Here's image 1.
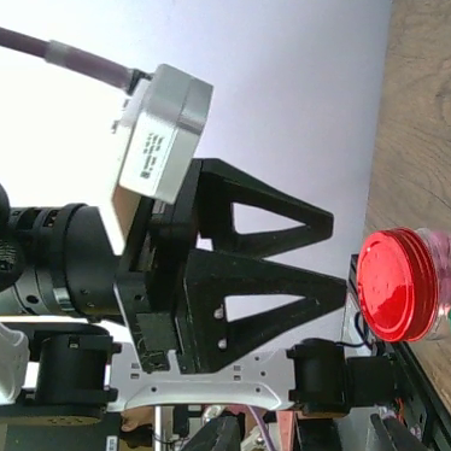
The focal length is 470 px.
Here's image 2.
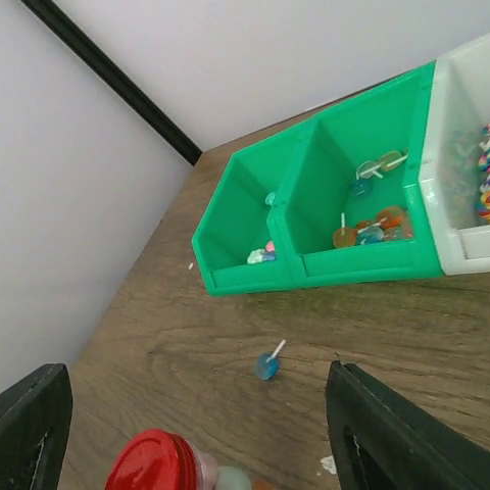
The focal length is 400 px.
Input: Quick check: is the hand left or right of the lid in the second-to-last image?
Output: Left.
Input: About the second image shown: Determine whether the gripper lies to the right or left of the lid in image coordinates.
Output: Right.
